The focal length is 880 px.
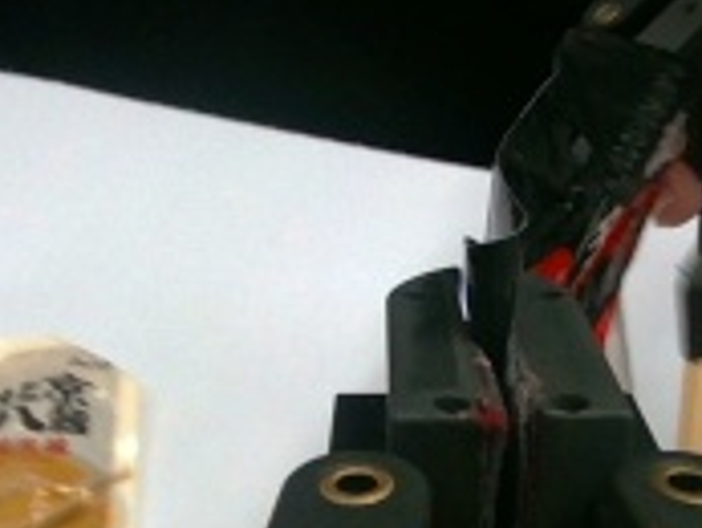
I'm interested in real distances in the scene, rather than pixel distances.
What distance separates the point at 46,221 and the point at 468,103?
75.3 cm

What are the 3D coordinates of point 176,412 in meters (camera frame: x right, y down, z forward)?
(-0.071, 0.061, 0.362)

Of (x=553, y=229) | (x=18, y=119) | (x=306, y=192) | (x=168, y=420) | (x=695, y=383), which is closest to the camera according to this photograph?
(x=553, y=229)

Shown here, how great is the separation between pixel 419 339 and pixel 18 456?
0.26m

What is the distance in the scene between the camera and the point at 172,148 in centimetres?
55.4

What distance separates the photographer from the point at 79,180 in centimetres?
51.5

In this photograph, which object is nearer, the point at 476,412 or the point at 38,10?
the point at 476,412

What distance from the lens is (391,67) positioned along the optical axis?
1160 millimetres

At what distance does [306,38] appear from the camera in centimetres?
119.8

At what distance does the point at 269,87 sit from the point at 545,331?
121.3 centimetres

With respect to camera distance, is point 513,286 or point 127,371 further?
point 127,371

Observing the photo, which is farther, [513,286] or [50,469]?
[50,469]

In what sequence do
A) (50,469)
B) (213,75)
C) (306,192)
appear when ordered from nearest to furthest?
(50,469) < (306,192) < (213,75)

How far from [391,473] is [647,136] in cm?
10.7

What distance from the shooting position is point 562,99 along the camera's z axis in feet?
0.55

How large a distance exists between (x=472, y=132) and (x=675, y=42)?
98.2cm

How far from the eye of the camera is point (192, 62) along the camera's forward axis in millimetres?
1313

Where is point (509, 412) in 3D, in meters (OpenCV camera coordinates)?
(0.016, 0.015, 0.087)

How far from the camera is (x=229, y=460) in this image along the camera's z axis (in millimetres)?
340

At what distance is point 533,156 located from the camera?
0.16 metres

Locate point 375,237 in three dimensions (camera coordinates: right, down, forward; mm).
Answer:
(14, -14, 478)

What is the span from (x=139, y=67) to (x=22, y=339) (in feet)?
3.44

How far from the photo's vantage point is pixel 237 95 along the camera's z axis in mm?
1308
